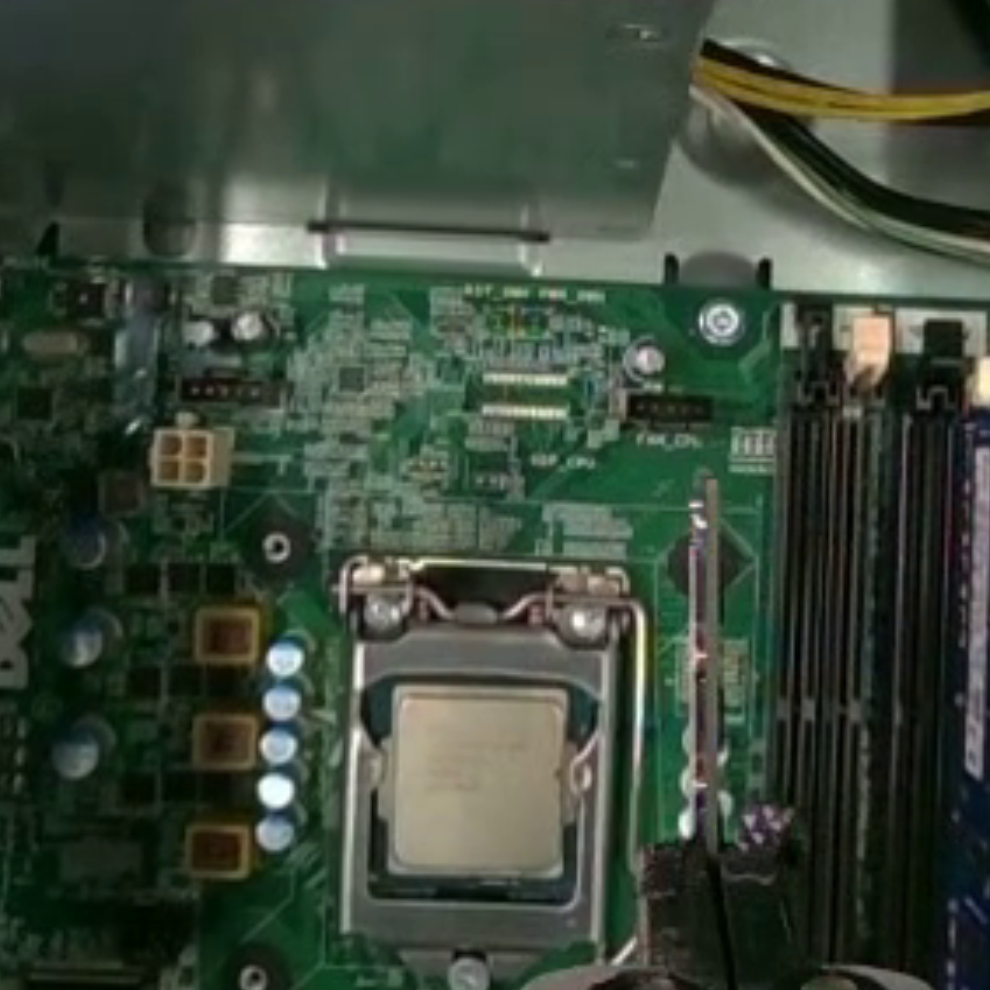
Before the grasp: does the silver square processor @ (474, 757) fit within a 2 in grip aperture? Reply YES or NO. YES
